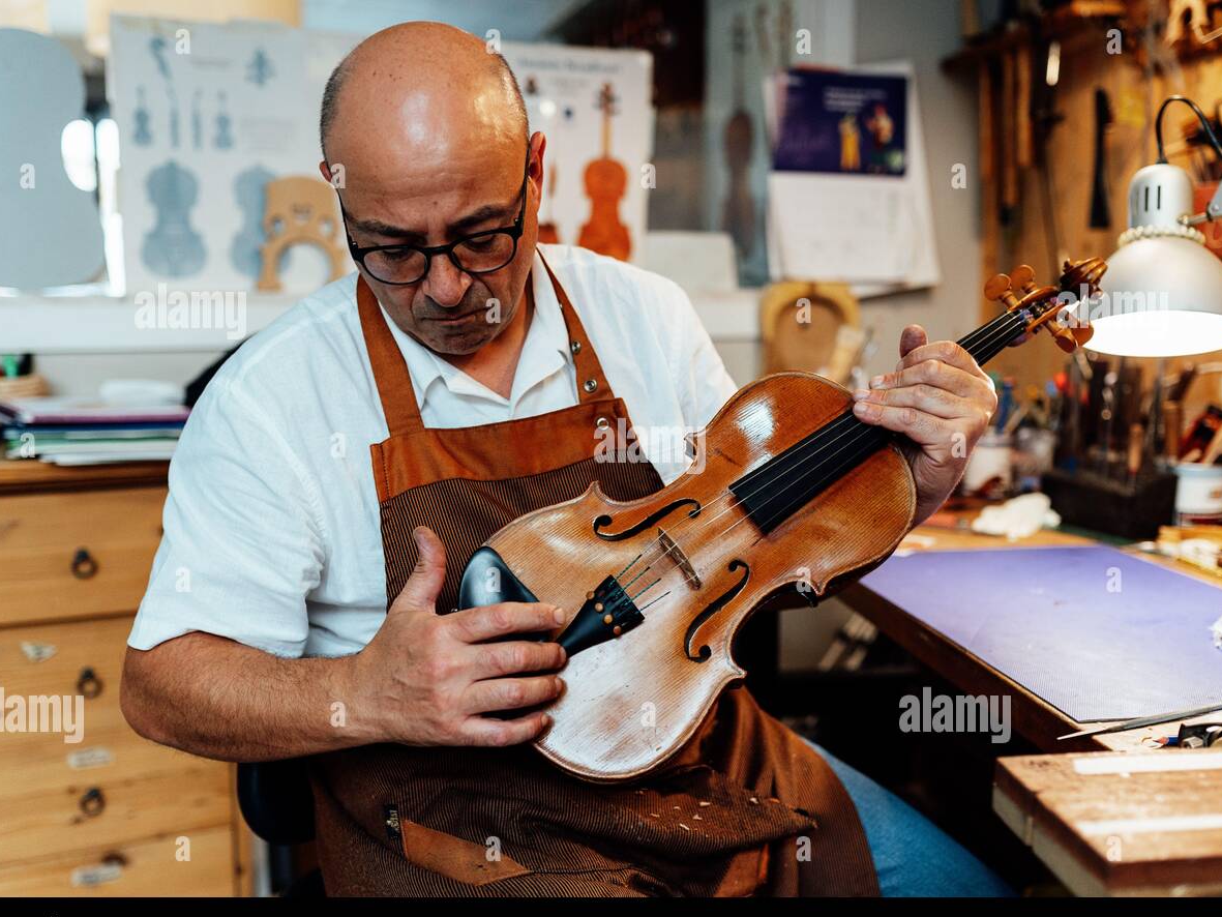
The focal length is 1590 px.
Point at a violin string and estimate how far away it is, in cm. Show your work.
Pixel: (839, 435)
Edges: (626, 585), (1013, 318)
Size in the image = √((1013 - 626)² + (585 - 318)²) = 470 px
Physical size ≈ 38.8 cm
Distance = focal length · physical size / size in the image = 1590 · 38.8 / 470 = 131.3 cm
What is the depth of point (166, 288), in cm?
215.1
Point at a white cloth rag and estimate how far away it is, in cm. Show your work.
Pixel: (1017, 518)
Edges: (973, 525), (1052, 510)
Size in the image = √((1052 - 973)² + (525 - 510)²) = 80 px
Physical size ≈ 9.6 cm
Distance = focal length · physical size / size in the image = 1590 · 9.6 / 80 = 190.8 cm
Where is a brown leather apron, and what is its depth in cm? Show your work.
Pixel: (515, 789)
Edges: (359, 283), (672, 891)
Size in the image = √((672 - 359)² + (891 - 283)²) = 684 px
Physical size ≈ 53.7 cm
Distance = focal length · physical size / size in the image = 1590 · 53.7 / 684 = 124.8 cm
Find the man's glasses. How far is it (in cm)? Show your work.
Pixel: (457, 250)
Edges: (365, 269), (523, 232)
Size in the image = √((523 - 365)² + (269 - 232)²) = 162 px
Physical size ≈ 13.0 cm
Distance = focal length · physical size / size in the image = 1590 · 13.0 / 162 = 127.6 cm
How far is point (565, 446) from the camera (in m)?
1.348
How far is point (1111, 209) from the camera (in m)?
2.168
